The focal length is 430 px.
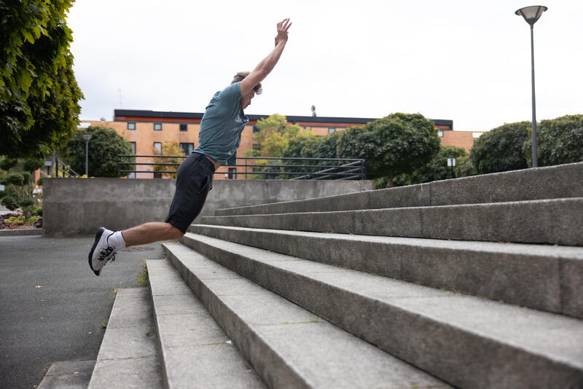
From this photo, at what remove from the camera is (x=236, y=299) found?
9.69 feet

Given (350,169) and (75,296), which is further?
(350,169)

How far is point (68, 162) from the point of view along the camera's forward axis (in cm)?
3347

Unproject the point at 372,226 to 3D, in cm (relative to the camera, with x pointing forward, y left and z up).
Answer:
(370, -69, -27)

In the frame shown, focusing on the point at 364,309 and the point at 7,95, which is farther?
the point at 7,95

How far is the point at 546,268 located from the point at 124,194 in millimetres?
13623

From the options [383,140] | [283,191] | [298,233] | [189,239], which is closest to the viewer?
[298,233]

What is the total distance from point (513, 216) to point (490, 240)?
22cm

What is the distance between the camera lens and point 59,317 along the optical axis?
446 centimetres

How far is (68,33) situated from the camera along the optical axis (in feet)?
23.7

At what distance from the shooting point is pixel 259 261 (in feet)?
11.7

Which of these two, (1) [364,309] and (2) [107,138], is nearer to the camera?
(1) [364,309]

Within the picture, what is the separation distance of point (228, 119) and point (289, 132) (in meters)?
49.1

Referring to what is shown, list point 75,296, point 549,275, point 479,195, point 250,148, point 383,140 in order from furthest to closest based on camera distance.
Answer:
1. point 250,148
2. point 383,140
3. point 75,296
4. point 479,195
5. point 549,275

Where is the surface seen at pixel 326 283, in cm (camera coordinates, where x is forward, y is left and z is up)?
(236, -19, -49)

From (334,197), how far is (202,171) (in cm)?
216

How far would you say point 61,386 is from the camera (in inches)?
108

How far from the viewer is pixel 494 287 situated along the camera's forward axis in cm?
183

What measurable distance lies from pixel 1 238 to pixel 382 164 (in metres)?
25.4

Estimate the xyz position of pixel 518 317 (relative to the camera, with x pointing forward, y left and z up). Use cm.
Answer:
(154, -81, -44)

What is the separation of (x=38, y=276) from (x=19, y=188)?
63.5 feet

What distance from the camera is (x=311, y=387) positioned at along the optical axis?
4.81 feet

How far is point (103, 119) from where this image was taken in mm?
47375
